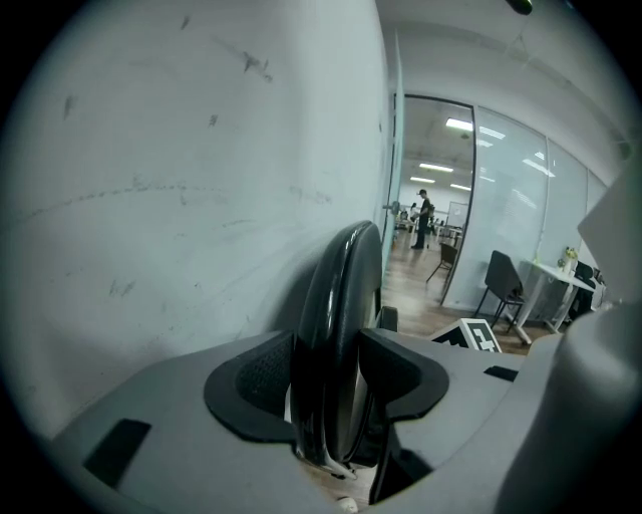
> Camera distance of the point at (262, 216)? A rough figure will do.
9 cm
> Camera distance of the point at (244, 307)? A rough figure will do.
9 cm
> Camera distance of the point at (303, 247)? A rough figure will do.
15 cm
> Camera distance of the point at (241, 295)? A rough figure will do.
9 cm
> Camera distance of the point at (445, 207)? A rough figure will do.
402 cm
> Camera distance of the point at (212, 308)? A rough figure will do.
7 cm
